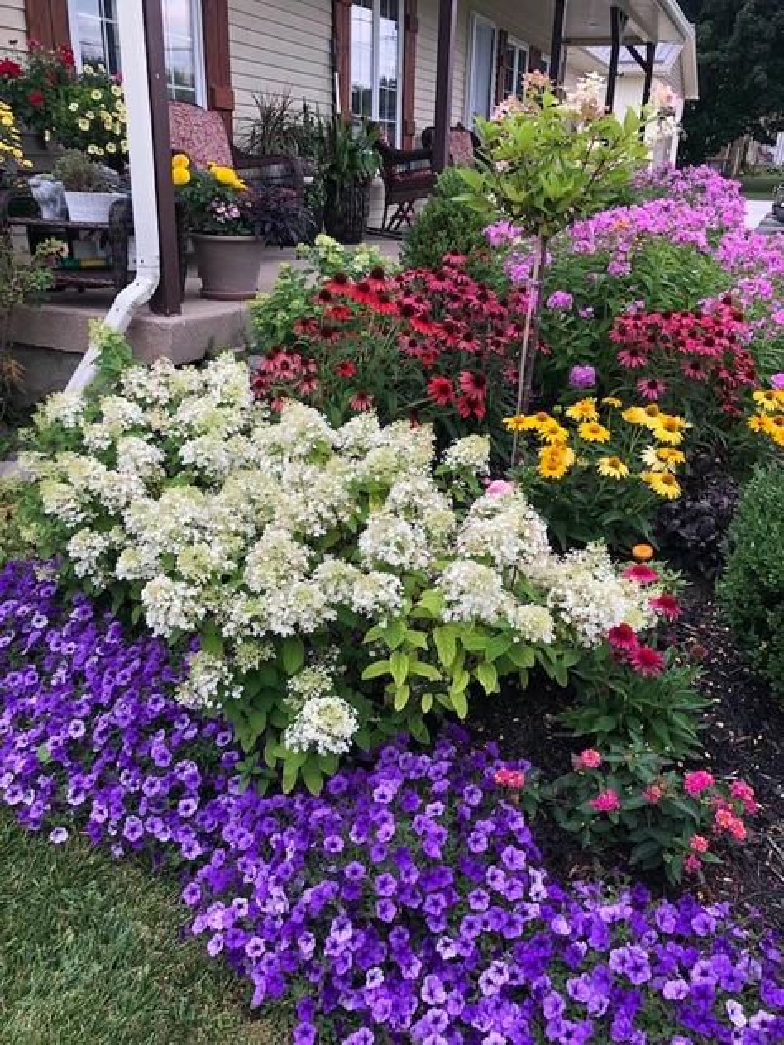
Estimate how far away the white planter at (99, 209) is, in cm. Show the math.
Edge pixels: (64, 195), (127, 198)
Physical span ≈ 28.1 cm
Apparent span = √((127 − 64)² + (198 − 195)²) = 63 px
Focal length ≈ 880 px
Depth = focal length × physical span ÷ apparent span = 880 × 28.1 ÷ 63 = 392.5 cm
